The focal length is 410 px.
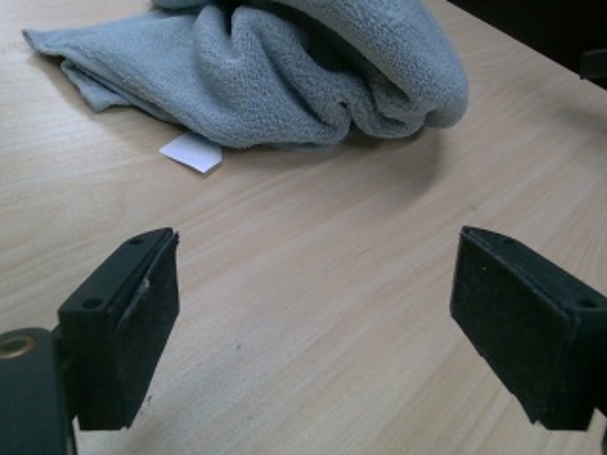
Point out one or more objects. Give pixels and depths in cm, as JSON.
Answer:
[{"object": "towel", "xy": [272, 67], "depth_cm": 21.7}, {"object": "small white label", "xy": [192, 152], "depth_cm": 21.4}]

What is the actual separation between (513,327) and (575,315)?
1.4cm

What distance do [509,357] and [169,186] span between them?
16.0 centimetres

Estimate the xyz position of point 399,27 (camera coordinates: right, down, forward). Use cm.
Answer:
(4.4, -9.3, 19.4)

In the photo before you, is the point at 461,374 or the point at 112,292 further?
the point at 461,374

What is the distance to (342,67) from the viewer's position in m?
0.225

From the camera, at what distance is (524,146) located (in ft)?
1.120

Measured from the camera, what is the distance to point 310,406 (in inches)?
5.79

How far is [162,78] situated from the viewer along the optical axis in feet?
0.717

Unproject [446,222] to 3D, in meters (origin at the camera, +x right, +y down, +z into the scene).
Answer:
(0.082, -0.003, 0.243)

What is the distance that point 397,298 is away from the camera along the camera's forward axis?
19.3 centimetres

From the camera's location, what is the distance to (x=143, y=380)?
0.248 ft

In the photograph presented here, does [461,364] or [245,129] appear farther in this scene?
[245,129]

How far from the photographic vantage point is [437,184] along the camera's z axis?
266 millimetres

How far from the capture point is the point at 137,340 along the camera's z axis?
0.241 ft

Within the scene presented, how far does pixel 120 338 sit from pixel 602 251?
0.301 metres

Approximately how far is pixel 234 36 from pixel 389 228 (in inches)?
5.17

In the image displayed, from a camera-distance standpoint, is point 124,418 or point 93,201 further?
point 93,201
